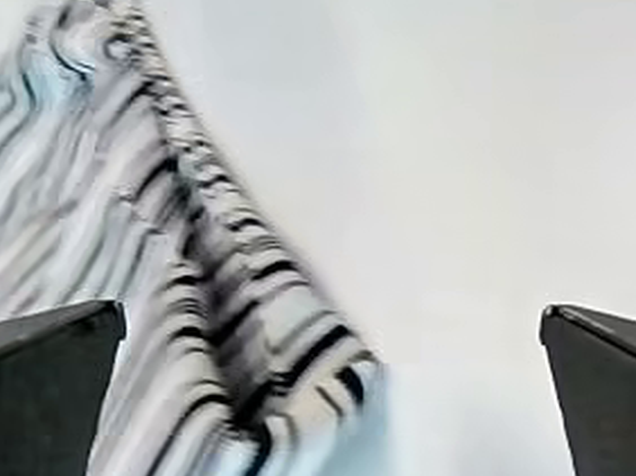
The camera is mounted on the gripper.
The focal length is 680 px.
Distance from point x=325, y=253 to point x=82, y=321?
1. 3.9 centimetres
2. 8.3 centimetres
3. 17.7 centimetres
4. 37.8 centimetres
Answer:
2
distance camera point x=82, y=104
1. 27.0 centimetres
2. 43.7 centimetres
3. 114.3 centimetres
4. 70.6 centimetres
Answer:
1
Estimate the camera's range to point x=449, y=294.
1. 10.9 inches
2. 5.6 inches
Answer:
2
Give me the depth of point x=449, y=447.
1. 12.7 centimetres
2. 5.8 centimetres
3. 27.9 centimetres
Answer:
1
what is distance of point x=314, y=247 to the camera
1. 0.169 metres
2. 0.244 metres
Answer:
1
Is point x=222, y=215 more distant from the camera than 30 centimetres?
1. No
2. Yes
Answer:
1
